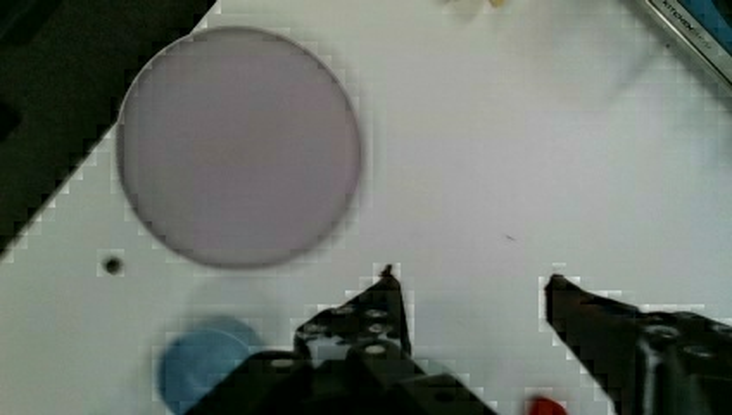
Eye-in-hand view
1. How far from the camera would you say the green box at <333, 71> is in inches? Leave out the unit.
Green box not visible
2. quick q: the lilac plate at <239, 146> under 8 in from the cam?
No
